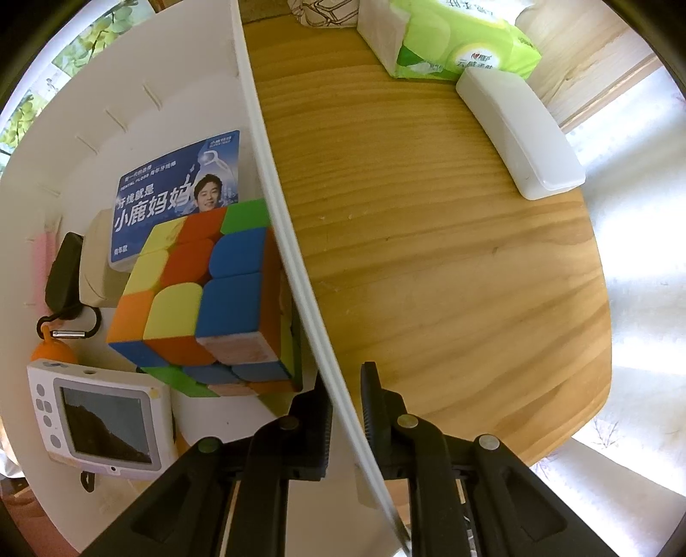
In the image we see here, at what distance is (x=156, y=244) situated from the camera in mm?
78

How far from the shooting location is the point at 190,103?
132 millimetres

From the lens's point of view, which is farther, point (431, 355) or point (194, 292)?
point (431, 355)

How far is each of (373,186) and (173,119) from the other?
0.532 ft

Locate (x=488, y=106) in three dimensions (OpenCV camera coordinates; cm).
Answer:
(10.1, -14.0, 13.4)

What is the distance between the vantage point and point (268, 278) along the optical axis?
0.236 feet

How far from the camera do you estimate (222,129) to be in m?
0.134

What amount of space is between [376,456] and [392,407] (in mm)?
23

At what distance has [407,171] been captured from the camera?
5.74 inches

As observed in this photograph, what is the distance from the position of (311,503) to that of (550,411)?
0.181 m

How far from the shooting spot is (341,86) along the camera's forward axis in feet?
0.480

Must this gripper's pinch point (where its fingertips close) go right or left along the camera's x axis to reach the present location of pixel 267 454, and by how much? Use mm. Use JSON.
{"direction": "left", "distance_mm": 24}

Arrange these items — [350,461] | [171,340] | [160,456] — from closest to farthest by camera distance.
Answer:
[171,340]
[160,456]
[350,461]

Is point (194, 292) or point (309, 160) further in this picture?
point (309, 160)

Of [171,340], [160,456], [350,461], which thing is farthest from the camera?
[350,461]

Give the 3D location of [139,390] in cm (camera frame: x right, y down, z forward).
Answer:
(-10.1, 4.4, 9.5)

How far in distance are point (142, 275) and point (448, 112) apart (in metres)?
0.211

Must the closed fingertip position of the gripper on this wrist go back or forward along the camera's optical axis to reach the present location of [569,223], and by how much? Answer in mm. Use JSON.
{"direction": "forward", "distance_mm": 23}

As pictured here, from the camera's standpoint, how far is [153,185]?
97 millimetres

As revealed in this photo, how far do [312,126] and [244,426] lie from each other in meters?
0.187

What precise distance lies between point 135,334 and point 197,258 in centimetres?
3.1

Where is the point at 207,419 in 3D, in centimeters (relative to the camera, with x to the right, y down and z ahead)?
(-8.0, 6.8, 12.6)

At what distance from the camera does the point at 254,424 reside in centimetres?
13.1

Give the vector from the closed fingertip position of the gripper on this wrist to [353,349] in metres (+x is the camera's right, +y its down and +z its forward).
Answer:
(0.002, -0.011, 0.010)

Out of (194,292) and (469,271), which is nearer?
(194,292)

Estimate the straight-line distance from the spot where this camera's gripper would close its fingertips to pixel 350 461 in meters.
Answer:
0.056

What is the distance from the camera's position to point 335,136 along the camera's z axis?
14.4 cm
